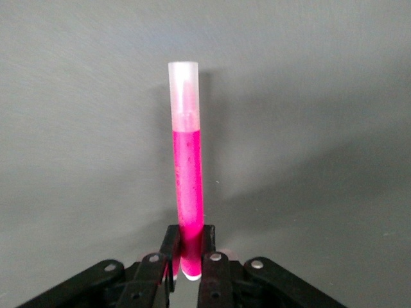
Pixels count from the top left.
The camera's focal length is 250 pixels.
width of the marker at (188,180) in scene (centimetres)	1.5
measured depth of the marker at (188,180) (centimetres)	13.2
